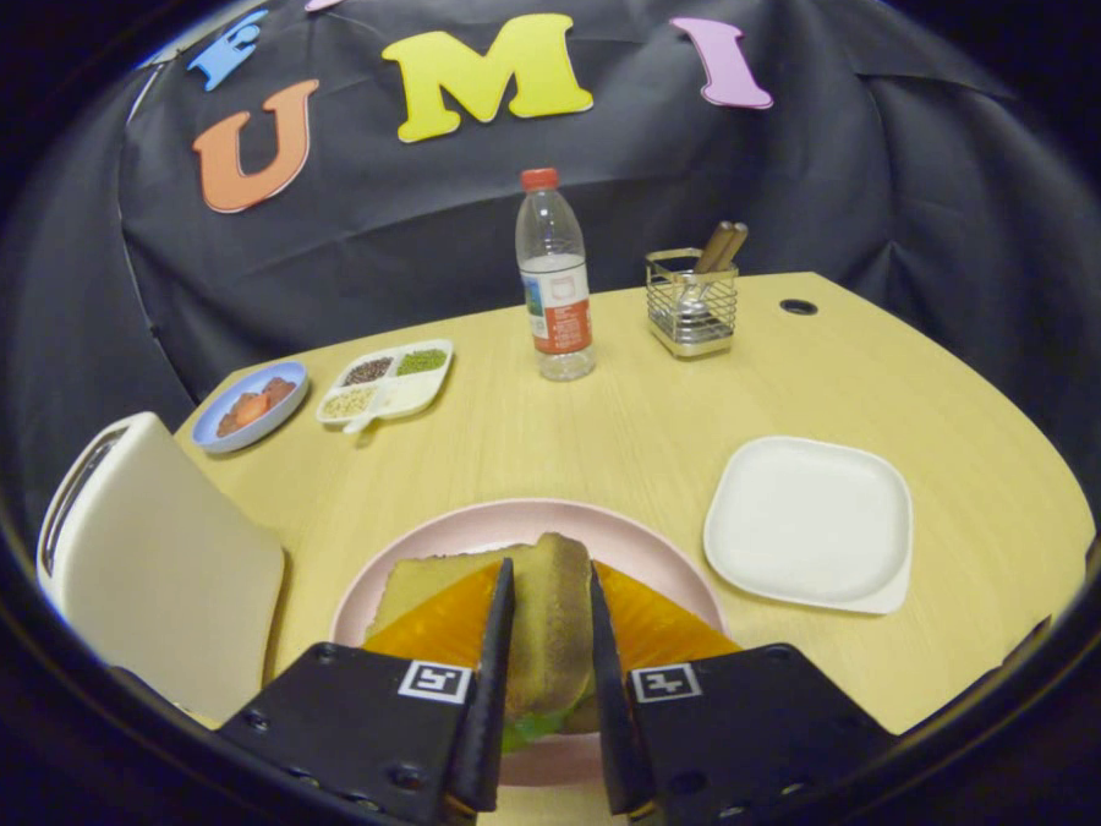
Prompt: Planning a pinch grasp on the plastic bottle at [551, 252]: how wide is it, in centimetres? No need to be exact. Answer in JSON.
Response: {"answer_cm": 6}

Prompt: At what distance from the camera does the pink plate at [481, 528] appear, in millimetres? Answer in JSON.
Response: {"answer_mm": 233}

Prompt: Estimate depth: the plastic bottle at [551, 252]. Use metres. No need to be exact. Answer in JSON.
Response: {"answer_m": 0.33}

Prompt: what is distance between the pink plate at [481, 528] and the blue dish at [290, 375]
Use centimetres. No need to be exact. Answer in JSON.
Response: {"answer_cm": 45}

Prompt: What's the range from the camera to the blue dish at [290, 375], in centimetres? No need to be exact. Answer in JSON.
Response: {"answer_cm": 48}

